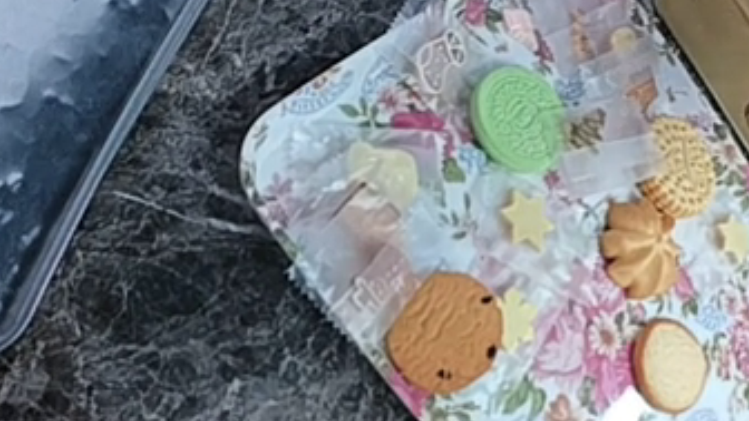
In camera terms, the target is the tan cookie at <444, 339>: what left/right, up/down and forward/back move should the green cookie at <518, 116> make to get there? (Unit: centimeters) left by 3 centimetres, down by 8 centimetres, back by 4 centimetres
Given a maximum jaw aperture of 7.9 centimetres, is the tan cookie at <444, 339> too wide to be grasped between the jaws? no
